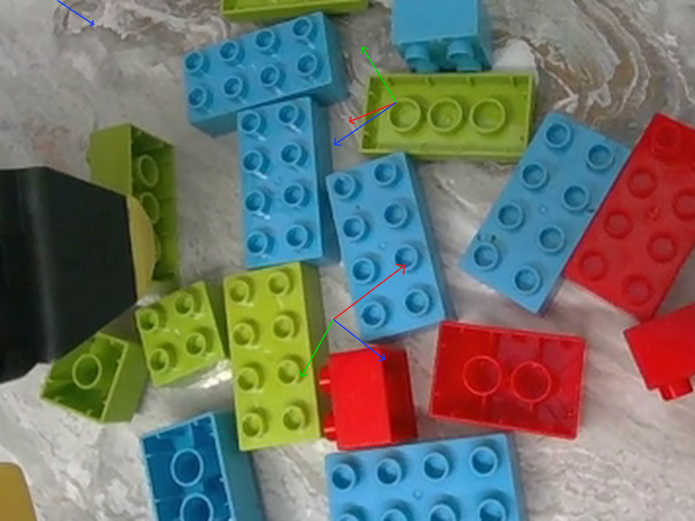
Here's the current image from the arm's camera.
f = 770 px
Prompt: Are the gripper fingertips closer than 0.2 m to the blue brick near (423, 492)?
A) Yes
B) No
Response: A

